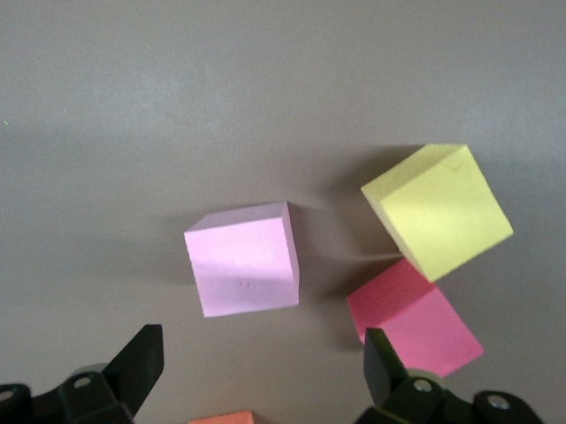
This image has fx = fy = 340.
- Estimate how far from the lens the red block at pixel (415, 320) is. Measure in centimeters. Round it. Say it as you would aloud.
- Twenty-two centimetres
- How far away from the fingertips is the yellow block at pixel (438, 210) in centimeters? Round it. Say it as you would aloud.
- Thirteen centimetres
- Please report the distance between the lens and the pink block at pixel (243, 259). Measure in centimeters. Round it. Say it as you would aloud.
- Twenty-two centimetres
- In end-effector terms, how much left/right and up/down until the tool tip points at the pink block at pixel (243, 259) in centimeters? Round it. Say it as you would aloud.
- Two centimetres left and three centimetres up
- Would you say the red block at pixel (415, 320) is left or right of the gripper?
- Right
